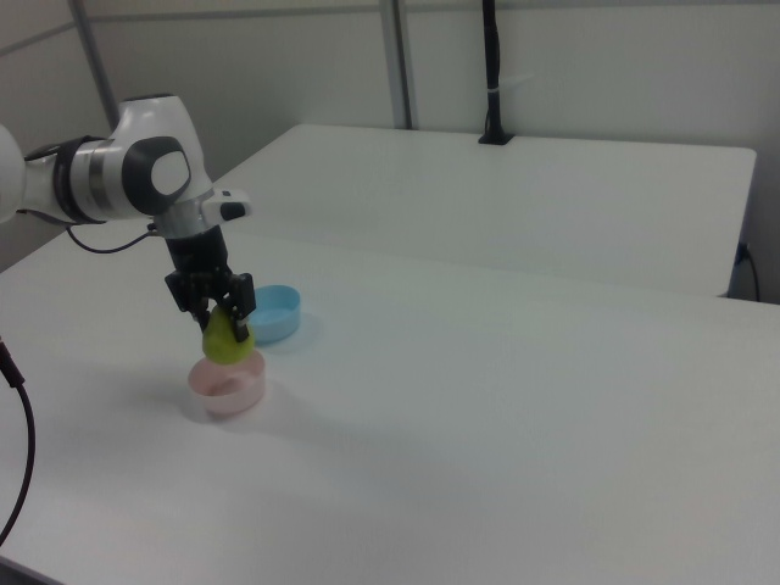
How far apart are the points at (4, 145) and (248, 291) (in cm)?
41.5
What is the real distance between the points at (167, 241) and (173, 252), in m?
0.02
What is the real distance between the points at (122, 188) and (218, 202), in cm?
15.6
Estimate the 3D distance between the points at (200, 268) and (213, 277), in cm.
2.9
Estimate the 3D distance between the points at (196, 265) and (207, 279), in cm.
4.0
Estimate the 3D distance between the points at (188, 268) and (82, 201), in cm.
17.6
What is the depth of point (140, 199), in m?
0.86
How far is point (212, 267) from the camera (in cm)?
101.0
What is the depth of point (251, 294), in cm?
103.7
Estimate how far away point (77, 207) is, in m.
0.88
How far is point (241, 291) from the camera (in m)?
1.01
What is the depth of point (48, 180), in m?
0.87
